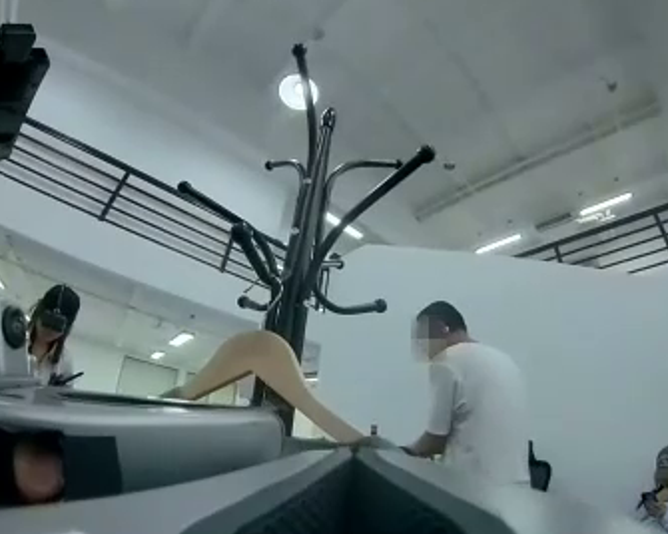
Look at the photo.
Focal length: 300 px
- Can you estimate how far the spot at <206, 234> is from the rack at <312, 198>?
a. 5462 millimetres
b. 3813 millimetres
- b
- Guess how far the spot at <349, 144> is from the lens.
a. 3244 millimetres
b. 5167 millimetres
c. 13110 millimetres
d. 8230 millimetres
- b
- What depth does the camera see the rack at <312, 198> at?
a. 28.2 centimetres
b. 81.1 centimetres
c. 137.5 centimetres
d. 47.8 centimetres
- d
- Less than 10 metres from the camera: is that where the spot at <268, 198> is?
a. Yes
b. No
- a
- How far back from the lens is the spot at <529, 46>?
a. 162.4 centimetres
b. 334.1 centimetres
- b
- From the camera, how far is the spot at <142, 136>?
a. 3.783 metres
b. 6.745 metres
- a
